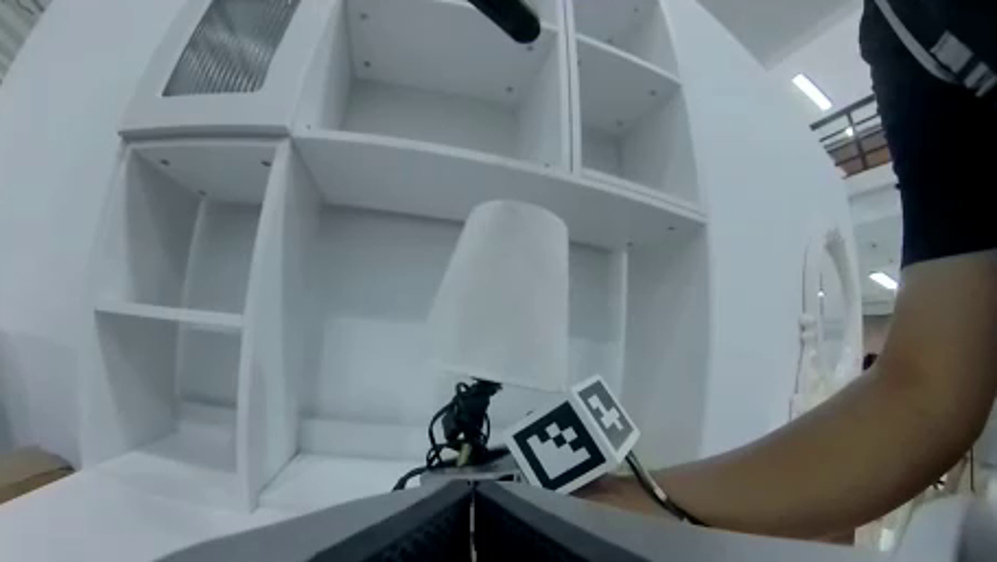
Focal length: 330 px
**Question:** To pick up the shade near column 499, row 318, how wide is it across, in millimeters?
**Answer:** 111

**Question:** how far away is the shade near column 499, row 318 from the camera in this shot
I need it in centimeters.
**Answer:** 26.0

